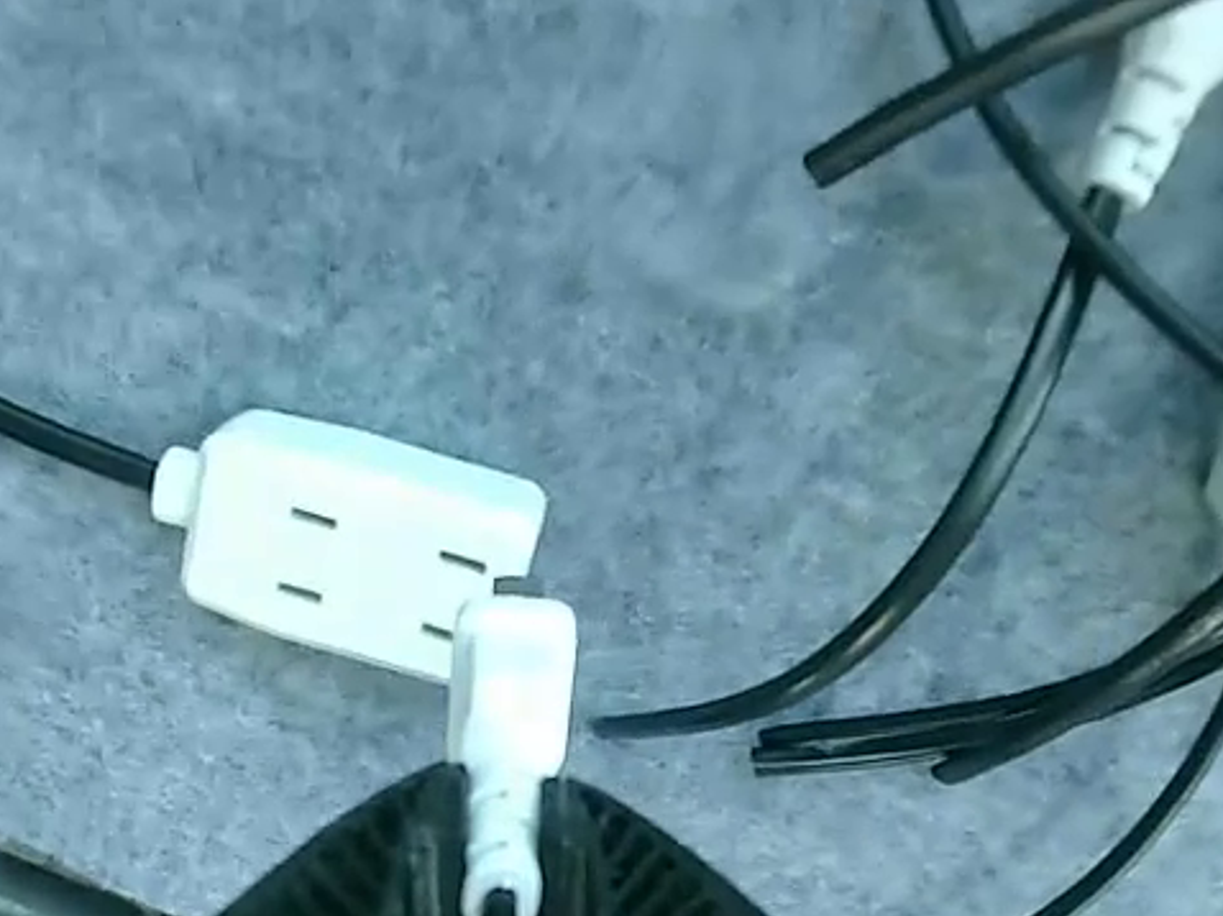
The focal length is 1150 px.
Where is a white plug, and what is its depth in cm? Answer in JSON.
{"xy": [346, 541], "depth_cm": 16.6}
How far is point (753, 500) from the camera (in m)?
0.181
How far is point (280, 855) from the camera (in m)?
0.211
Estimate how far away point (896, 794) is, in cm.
20.4
